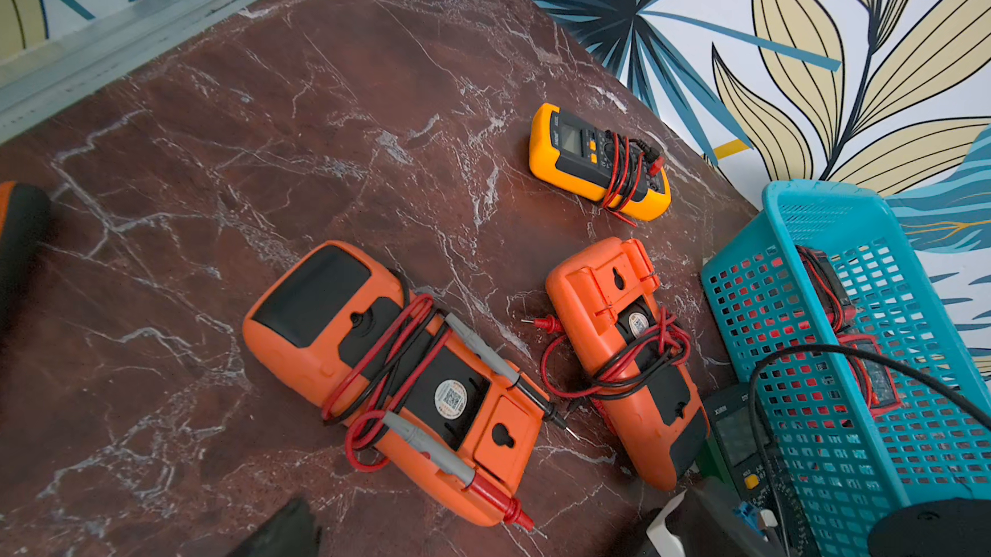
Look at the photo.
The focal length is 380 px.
**Question:** Tell me the gap between the fingertips and the orange multimeter at <602, 164>.
(A) 30.4 cm
(B) 14.5 cm
(C) 6.9 cm
(D) 3.3 cm
**Answer:** A

**Question:** Which way is the basket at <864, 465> from the fingertips, left or right, and how far?
(A) left by 27.3 cm
(B) right by 27.3 cm
**Answer:** B

**Question:** Determine the axial distance between the fingertips and the basket.
(A) 8.3 cm
(B) 38.8 cm
(C) 23.2 cm
(D) 13.9 cm
**Answer:** D

